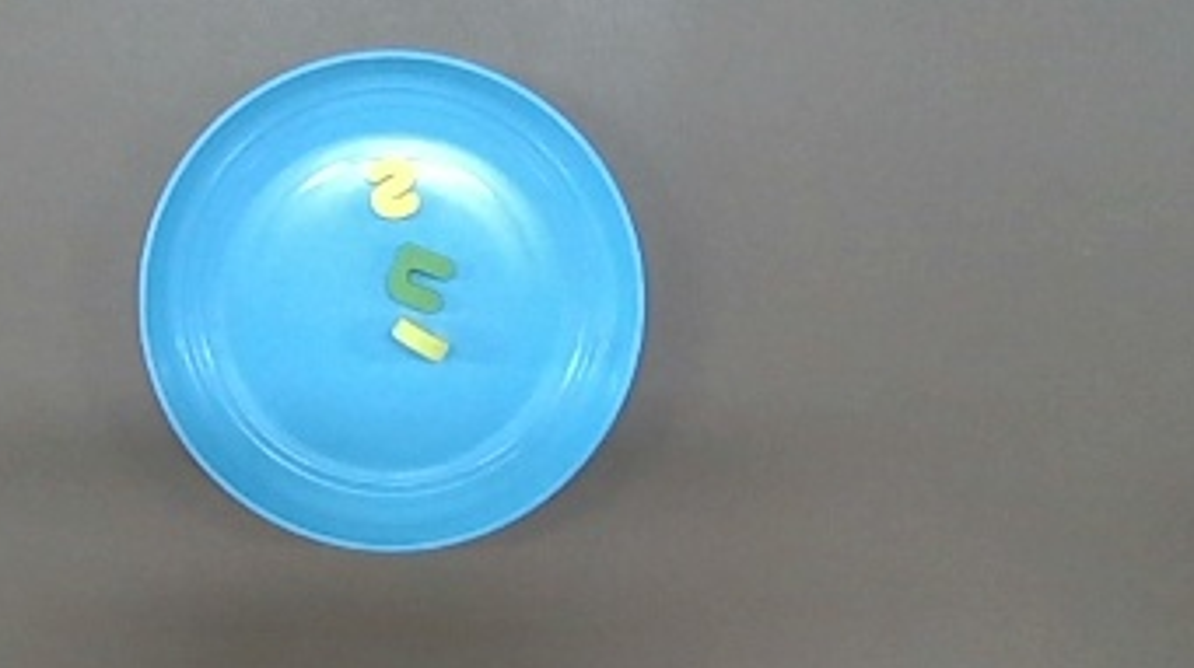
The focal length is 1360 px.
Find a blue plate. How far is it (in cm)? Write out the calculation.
Pixel: (386, 253)
Opposite edges: (141, 302), (642, 302)
Span in the image = 642 - 141 = 501 px
Real span ≈ 19.6 cm
Depth = focal length × real span / span in the image = 1360 × 19.6 / 501 = 53.2 cm
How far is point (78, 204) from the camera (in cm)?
54.7
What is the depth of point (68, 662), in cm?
58.0
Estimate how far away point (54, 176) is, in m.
0.545
